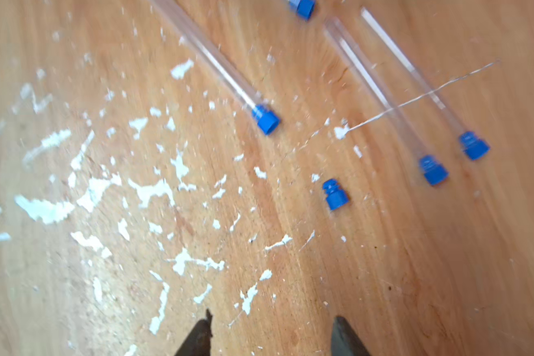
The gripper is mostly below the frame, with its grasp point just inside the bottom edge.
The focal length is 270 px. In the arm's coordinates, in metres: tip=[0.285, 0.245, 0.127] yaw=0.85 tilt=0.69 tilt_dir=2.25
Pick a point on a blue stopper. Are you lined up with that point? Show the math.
Blue stopper: at (335, 194)
Spot straight below the gripper: (252, 283)
Error right in the picture ≈ 0.061 m
Error up in the picture ≈ 0.062 m
Picture right, in the arm's axes = (cos(yaw), sin(yaw)) = (cos(0.85), sin(0.85)) = (0.660, 0.751)
Picture up, in the arm's axes = (-sin(yaw), cos(yaw)) = (-0.751, 0.660)
Move = error right × picture right + error up × picture up = 0.061 × (0.660, 0.751) + 0.062 × (-0.751, 0.660) = (-0.006, 0.087) m
Goal = tip + move = (0.285, 0.245) + (-0.006, 0.087) = (0.279, 0.332) m
Length of the move = √((-0.006)² + 0.087²) = 0.087 m
Lined up (within 0.02 m)? 0.087 ≥ 0.02, so no
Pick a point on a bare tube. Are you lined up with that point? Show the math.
Bare tube: at (352, 55)
Spot straight below the gripper: (252, 283)
Error right in the picture ≈ 0.084 m
Error up in the picture ≈ 0.182 m
Picture right, in the arm's axes = (cos(yaw), sin(yaw)) = (cos(0.85), sin(0.85)) = (0.660, 0.751)
Picture up, in the arm's axes = (-sin(yaw), cos(yaw)) = (-0.751, 0.660)
Move = error right × picture right + error up × picture up = 0.084 × (0.660, 0.751) + 0.182 × (-0.751, 0.660) = (-0.081, 0.183) m
Goal = tip + move = (0.285, 0.245) + (-0.081, 0.183) = (0.204, 0.428) m
Length of the move = √((-0.081)² + 0.183²) = 0.200 m
Lined up (within 0.02 m)? 0.200 ≥ 0.02, so no
